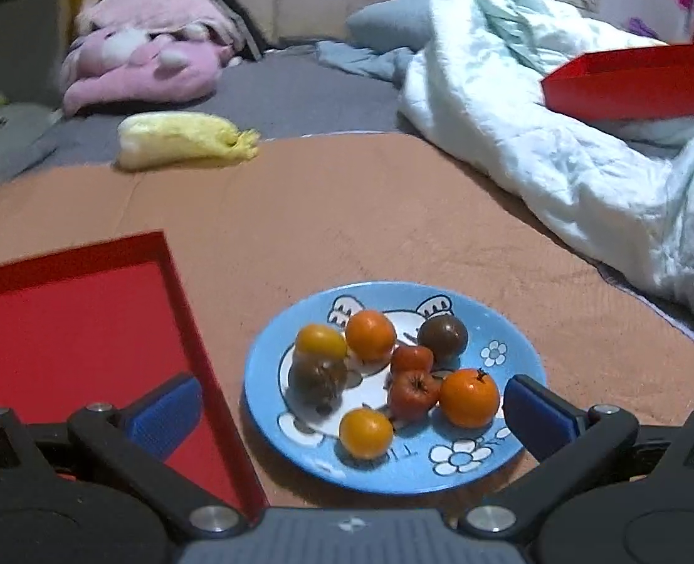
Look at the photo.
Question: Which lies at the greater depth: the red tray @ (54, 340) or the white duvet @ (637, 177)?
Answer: white duvet

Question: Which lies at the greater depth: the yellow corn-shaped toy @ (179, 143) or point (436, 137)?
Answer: point (436, 137)

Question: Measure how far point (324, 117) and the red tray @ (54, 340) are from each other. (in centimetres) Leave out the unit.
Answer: 67.2

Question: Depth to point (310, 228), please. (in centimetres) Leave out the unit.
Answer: 50.2

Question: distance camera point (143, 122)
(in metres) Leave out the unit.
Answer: 0.613

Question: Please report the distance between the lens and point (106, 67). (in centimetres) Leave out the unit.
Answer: 86.8

